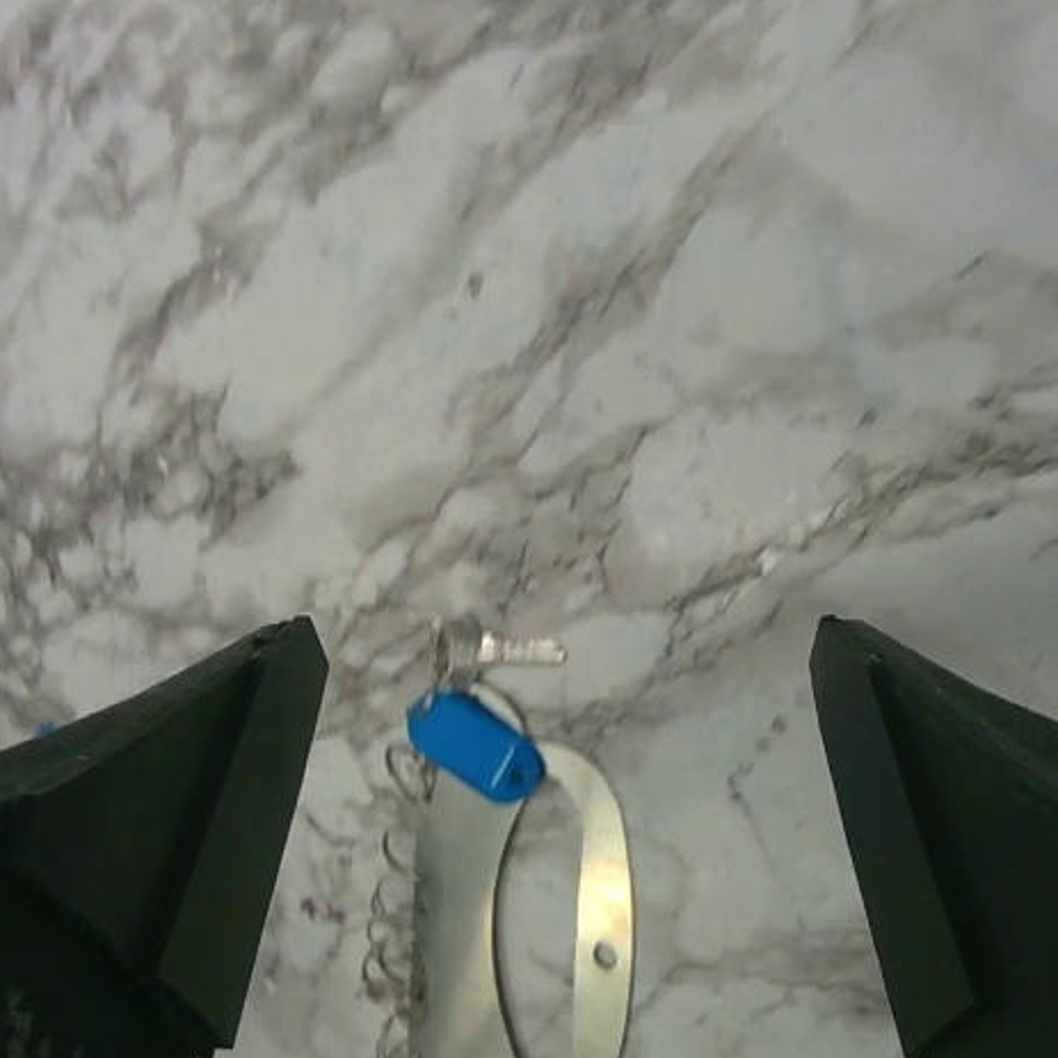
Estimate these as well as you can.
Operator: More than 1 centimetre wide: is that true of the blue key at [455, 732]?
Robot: yes
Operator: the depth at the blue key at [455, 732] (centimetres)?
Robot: Looks like 28.7 centimetres.
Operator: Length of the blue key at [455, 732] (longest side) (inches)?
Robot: Looks like 1.9 inches.
